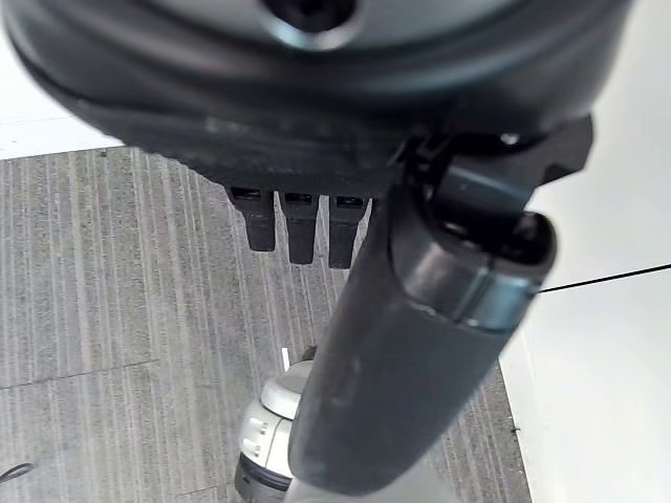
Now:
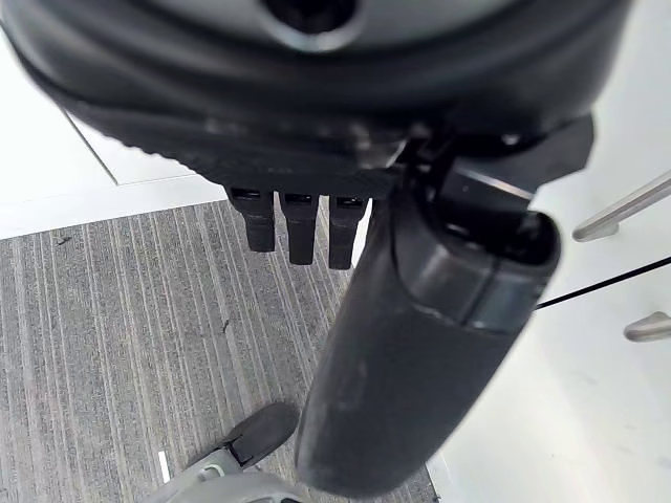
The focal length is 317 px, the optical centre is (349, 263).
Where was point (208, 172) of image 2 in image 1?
on the gripper
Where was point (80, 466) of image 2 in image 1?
[219, 349]
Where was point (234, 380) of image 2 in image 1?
hidden
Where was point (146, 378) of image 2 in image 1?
[273, 285]
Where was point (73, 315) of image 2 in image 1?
[213, 222]
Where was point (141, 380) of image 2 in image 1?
[269, 286]
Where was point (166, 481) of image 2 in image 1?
[288, 372]
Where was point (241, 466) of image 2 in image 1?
hidden
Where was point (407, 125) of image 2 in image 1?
on the gripper
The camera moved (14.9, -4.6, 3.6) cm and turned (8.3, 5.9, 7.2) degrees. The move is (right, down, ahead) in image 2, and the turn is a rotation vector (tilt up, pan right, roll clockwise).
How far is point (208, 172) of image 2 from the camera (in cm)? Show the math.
In image 1: it moves with the camera, so can't triangulate
Estimated depth: about 7.6 cm
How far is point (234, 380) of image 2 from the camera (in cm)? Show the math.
In image 1: hidden, so can't triangulate
Estimated depth: about 56.7 cm
